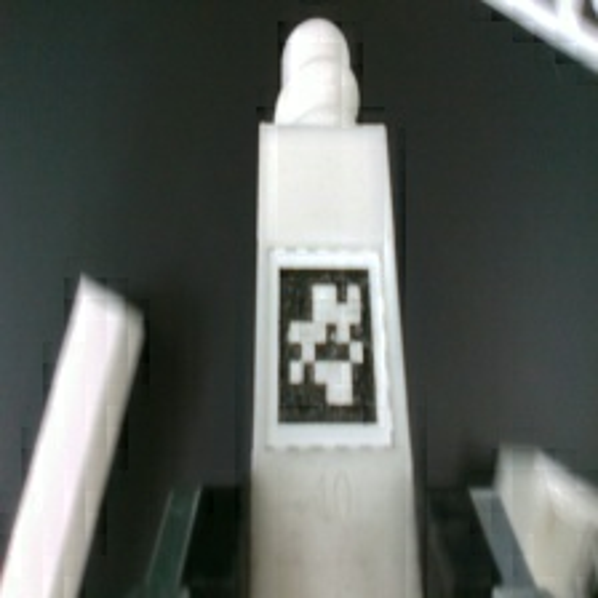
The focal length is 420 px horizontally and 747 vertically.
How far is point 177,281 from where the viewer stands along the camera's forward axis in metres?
0.221

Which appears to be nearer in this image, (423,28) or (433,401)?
(433,401)

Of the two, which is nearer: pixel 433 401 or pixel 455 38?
pixel 433 401

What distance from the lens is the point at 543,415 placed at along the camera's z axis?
227 mm

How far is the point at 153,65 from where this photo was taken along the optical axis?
0.765ft

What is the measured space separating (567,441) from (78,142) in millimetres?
276

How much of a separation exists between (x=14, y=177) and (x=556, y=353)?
294mm

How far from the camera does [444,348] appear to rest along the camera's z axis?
0.743ft

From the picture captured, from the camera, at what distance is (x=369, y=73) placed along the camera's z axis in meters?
0.241

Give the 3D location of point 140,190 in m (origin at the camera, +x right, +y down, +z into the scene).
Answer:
(-0.087, -0.031, 0.225)

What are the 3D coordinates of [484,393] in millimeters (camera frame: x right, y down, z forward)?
(97, 30, 226)

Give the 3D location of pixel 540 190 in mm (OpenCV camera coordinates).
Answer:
(135, -33, 242)

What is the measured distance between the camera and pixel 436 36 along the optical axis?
9.72 inches

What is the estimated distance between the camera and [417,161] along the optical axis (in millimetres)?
238

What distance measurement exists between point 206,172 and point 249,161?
23 millimetres

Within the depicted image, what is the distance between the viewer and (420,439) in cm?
22.0

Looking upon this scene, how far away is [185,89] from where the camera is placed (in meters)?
0.233

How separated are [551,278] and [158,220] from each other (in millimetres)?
216

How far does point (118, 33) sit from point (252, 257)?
0.103 meters

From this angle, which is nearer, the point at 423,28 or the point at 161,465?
the point at 161,465

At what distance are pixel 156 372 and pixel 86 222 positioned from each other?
5.8 cm
